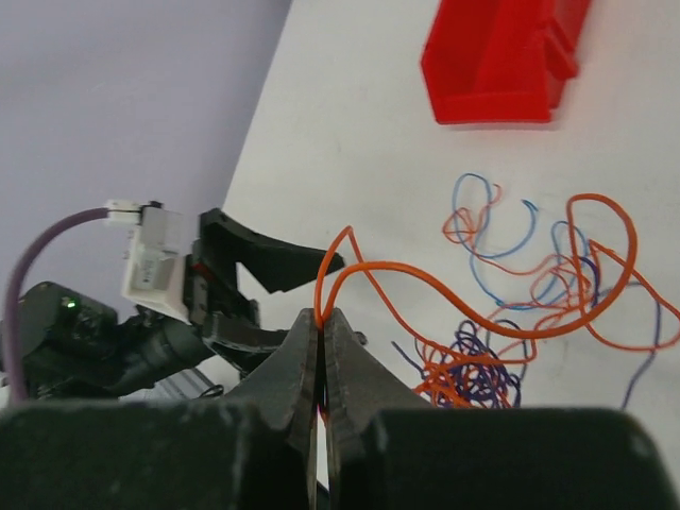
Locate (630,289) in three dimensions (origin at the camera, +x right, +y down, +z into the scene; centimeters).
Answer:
(21.7, 2.6, 34.6)

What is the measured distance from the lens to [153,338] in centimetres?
33.7

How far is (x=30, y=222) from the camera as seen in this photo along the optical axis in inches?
26.05

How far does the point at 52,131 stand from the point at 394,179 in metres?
0.51

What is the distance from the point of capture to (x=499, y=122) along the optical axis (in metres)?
0.46

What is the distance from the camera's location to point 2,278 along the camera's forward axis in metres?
0.65

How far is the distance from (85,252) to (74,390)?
45.4 centimetres

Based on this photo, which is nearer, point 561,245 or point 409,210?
point 561,245

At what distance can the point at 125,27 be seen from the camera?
69.0 centimetres

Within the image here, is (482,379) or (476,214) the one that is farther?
(476,214)

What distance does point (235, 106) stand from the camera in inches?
32.64

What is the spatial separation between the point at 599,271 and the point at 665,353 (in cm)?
7.3

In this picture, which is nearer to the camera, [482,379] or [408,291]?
[482,379]

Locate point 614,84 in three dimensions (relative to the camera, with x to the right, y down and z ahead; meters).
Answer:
(0.231, -0.144, 0.391)

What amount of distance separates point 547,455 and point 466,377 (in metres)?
0.41

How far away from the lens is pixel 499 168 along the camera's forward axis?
1.468 ft

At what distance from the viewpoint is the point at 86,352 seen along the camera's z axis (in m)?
0.31

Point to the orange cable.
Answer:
(471, 316)
